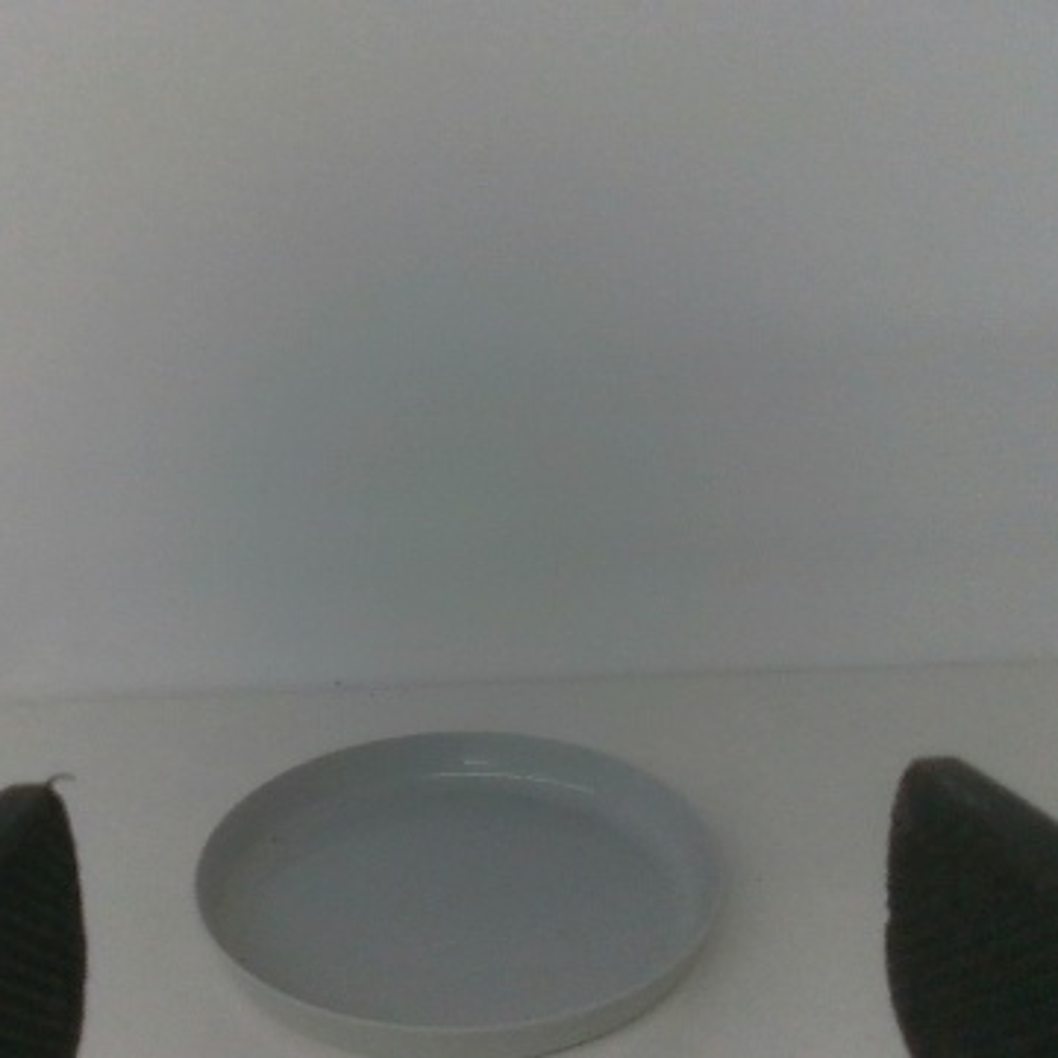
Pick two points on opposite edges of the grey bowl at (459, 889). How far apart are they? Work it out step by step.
Actual size ≈ 18.1 cm
Opposite edges: (198, 894), (724, 894)
Size in the image = 724 − 198 = 526 px
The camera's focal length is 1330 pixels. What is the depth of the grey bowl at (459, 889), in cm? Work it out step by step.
Depth = focal length × actual size ÷ size in the image = 1330 × 18.1 ÷ 526 = 45.8 cm
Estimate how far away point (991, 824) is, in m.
0.10
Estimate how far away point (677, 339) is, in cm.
60.4
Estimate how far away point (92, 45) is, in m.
0.55
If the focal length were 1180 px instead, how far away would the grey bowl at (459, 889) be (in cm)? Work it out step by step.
Depth = focal length × actual size ÷ size in the image = 1180 × 18.1 ÷ 526 = 40.6 cm
